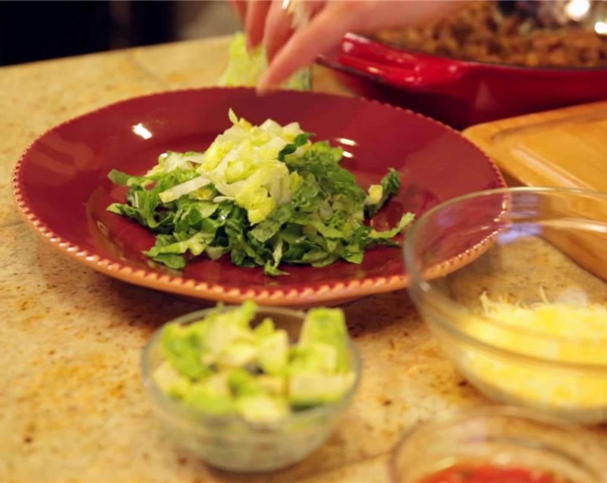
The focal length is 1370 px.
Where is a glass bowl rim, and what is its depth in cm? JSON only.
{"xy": [238, 418], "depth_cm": 60.6}
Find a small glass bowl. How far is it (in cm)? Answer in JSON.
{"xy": [236, 430], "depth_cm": 60.8}
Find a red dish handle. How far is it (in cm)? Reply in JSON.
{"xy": [396, 64], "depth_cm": 99.7}
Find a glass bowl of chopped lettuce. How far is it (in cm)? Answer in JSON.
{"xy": [251, 383], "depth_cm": 61.0}
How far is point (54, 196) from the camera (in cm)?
80.9
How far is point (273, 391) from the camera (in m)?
0.614
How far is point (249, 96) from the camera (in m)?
0.962
